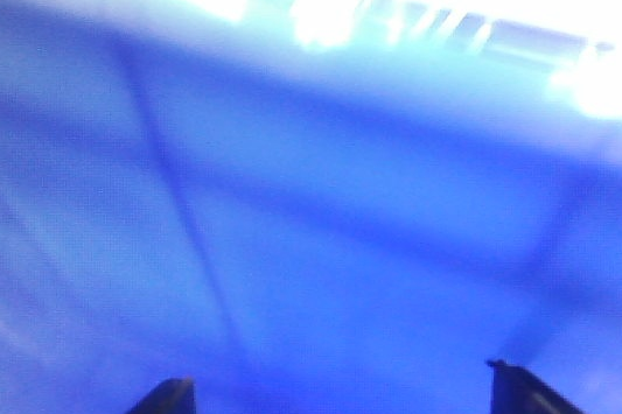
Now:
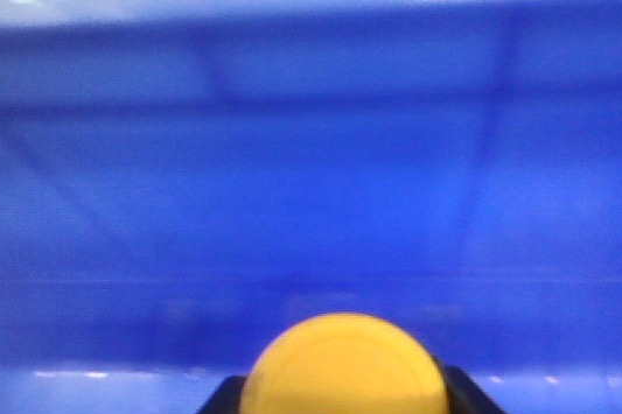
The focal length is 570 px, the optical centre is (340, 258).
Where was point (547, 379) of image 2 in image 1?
out of view
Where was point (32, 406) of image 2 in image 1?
out of view
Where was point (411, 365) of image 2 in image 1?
out of view
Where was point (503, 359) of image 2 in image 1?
out of view
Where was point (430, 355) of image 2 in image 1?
moved
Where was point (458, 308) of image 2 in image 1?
out of view
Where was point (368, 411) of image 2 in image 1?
out of view
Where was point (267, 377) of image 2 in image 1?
moved
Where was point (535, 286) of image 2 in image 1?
out of view
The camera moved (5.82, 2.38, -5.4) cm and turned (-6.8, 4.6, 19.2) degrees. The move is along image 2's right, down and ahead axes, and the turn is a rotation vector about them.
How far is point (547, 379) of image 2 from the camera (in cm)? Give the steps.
Same point in image 1: out of view, so can't triangulate
Estimated depth ≈ 23.5 cm
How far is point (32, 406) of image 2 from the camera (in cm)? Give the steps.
Same point in image 1: out of view, so can't triangulate
Estimated depth ≈ 25.2 cm
